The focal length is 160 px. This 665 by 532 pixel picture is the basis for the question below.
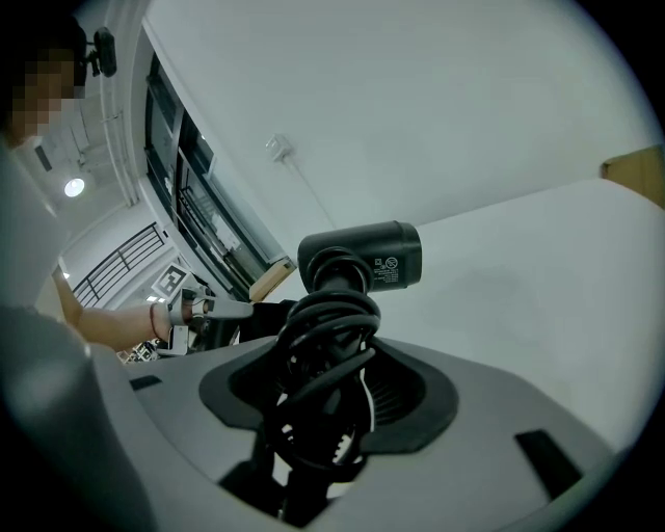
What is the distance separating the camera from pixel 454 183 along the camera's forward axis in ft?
1.172

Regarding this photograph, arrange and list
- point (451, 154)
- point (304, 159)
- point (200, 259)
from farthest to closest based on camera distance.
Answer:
point (200, 259) > point (304, 159) > point (451, 154)

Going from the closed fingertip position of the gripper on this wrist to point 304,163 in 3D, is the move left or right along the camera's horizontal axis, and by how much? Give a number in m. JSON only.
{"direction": "left", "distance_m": 0.081}

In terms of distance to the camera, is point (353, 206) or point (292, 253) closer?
point (353, 206)

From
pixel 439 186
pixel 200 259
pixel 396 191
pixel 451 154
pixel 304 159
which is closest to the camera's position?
pixel 451 154

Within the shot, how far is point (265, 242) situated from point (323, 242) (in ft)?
5.406

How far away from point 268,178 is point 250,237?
118.8cm

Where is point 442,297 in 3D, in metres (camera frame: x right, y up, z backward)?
(0.167, -0.056, -0.196)

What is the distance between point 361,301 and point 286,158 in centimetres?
68.2

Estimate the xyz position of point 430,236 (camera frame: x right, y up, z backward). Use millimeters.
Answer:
(253, 57, -343)

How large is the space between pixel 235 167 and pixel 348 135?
66.1 centimetres

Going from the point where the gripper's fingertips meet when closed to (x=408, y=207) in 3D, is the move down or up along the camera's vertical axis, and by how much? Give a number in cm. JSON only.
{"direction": "up", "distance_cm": 22.6}

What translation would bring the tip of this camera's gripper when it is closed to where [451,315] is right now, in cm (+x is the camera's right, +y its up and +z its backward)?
(16.6, -1.9, -5.9)

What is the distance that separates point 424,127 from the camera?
1.025ft

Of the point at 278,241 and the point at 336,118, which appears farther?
the point at 278,241

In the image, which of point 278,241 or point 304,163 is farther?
point 278,241

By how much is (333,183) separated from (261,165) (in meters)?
0.382

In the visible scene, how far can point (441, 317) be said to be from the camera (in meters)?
0.174

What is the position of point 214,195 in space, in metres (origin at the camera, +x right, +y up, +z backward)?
(-1.292, 0.731, -1.504)

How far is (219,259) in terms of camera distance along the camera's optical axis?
100.33 inches

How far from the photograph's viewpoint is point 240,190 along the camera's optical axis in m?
0.807

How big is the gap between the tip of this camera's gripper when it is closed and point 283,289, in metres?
0.625

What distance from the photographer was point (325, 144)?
0.477m

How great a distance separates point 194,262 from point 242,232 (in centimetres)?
268.5

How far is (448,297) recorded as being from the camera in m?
0.189

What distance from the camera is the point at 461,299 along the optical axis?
0.171m

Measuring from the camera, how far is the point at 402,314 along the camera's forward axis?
0.717 ft
